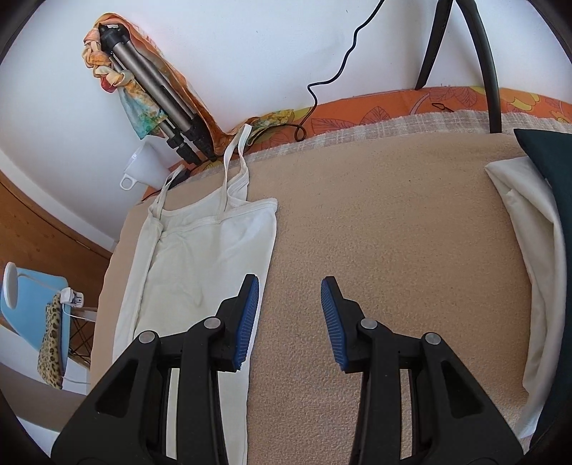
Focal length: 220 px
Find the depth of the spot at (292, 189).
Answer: Close to 21.8 cm.
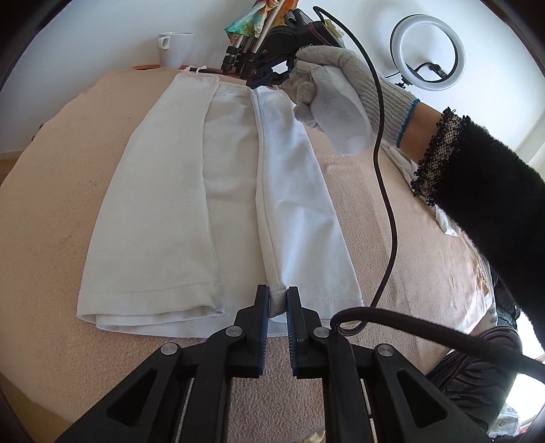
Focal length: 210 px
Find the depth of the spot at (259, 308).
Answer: Close to 9.3 cm.
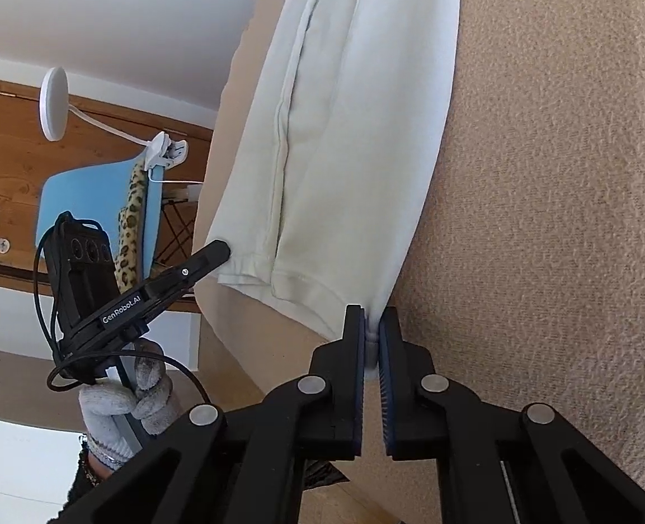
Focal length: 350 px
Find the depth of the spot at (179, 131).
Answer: Close to 150.0 cm.
